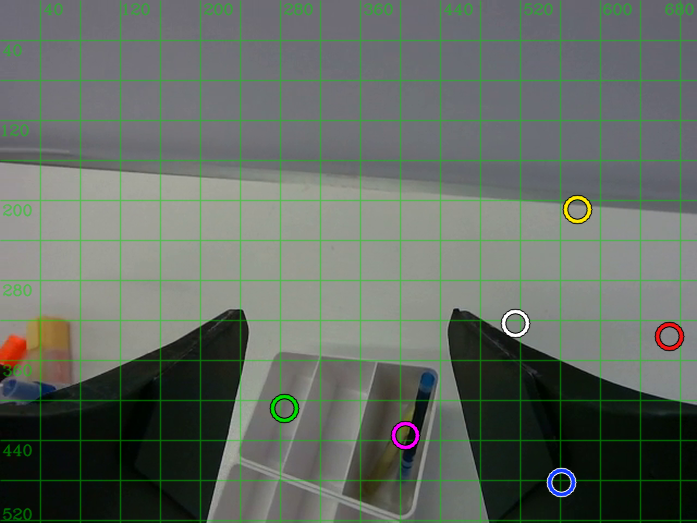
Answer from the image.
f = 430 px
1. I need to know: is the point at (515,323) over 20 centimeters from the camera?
yes
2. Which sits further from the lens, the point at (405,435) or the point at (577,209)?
the point at (577,209)
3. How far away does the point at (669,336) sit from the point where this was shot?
41.1 centimeters
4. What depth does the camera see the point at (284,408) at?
41.3 centimeters
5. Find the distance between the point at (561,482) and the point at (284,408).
37.2 centimeters
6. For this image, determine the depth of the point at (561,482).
6.9 centimeters
